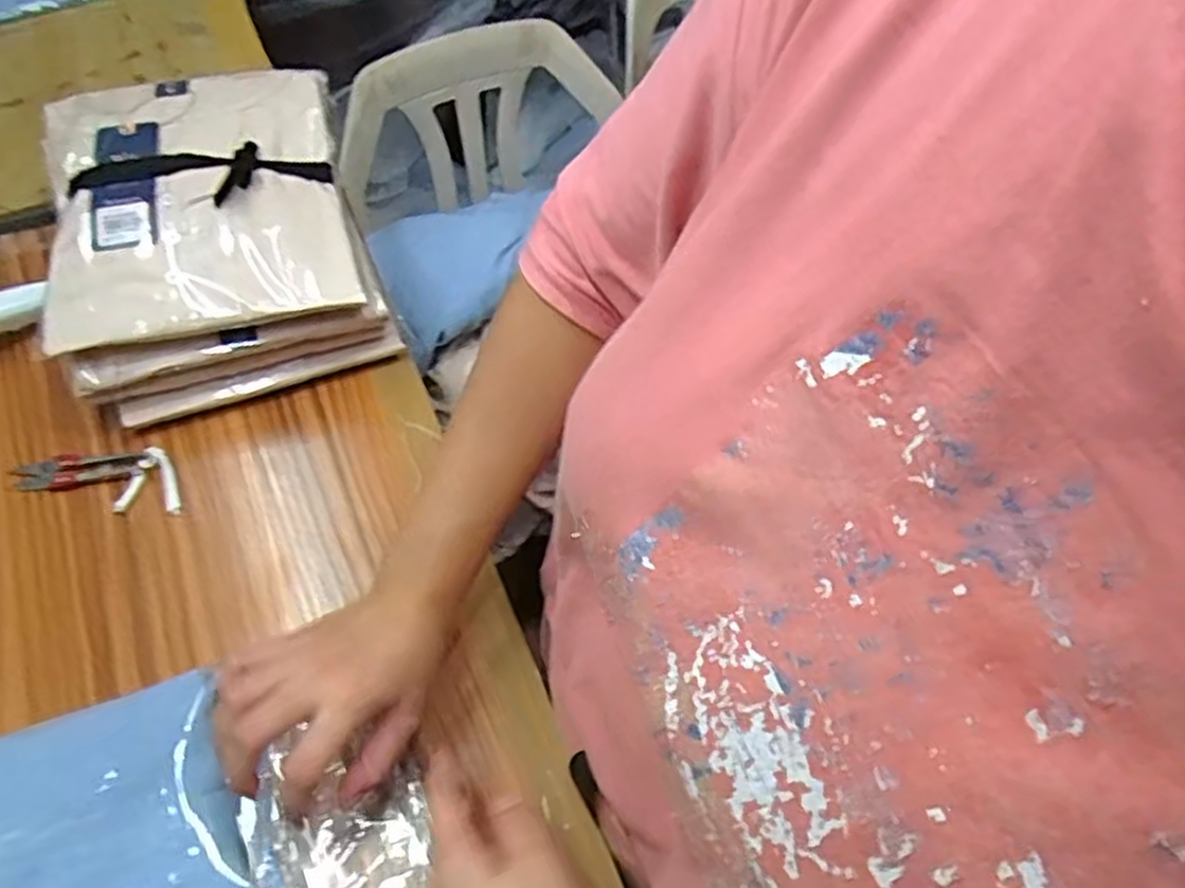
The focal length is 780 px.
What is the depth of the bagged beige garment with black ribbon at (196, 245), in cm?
56.1
